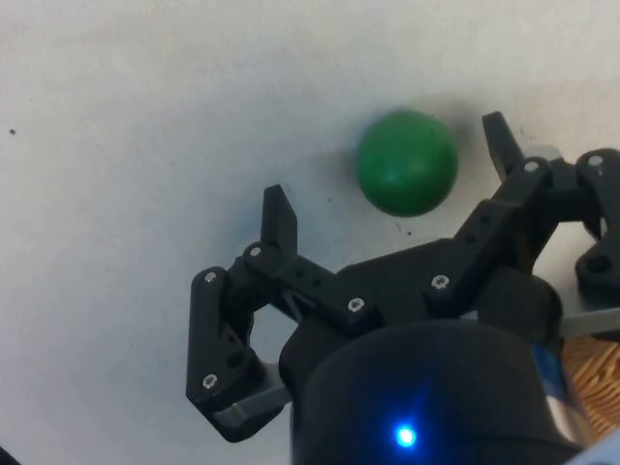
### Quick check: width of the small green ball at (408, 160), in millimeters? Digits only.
39

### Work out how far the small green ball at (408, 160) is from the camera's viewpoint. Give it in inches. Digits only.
8.9

